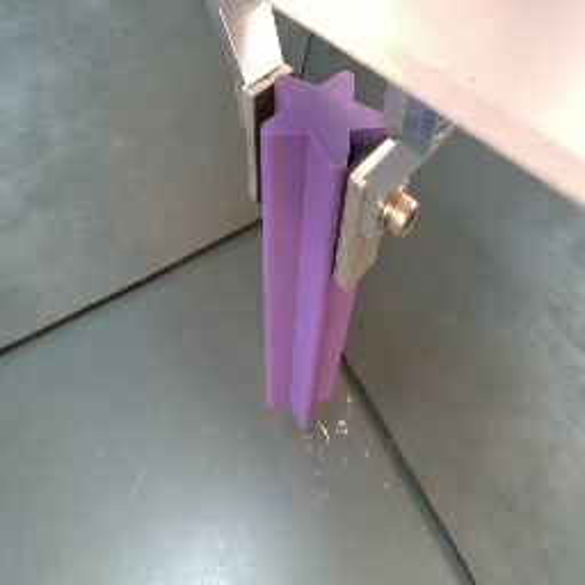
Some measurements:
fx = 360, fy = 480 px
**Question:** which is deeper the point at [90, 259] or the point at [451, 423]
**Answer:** point at [90, 259]

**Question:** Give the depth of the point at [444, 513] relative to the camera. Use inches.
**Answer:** 9.4

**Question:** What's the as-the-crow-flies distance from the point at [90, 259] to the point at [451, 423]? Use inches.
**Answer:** 12.3

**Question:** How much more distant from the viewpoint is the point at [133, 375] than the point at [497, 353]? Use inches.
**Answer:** 2.6

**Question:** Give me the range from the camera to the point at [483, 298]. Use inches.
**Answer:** 9.5

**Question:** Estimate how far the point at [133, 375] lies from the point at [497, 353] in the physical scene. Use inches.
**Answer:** 10.8

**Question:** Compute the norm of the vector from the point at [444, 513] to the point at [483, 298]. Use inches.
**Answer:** 4.4

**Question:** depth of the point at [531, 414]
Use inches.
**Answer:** 8.6

